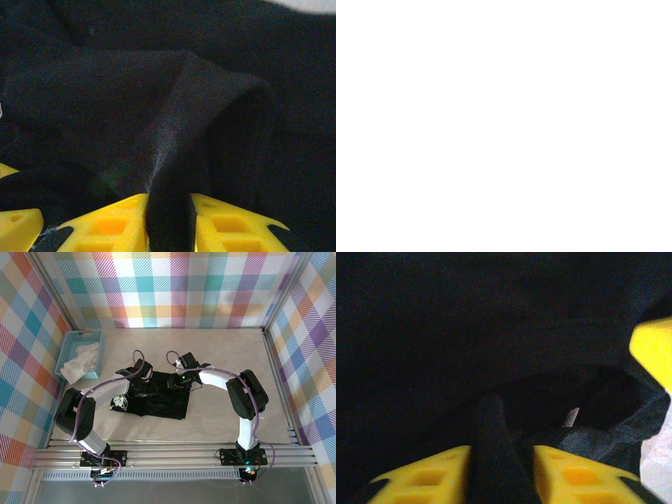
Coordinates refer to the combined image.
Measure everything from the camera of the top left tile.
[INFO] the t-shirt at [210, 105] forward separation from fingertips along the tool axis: 1.4 cm
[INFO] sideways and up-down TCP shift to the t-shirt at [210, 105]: Right 1.7 cm / up 4.2 cm
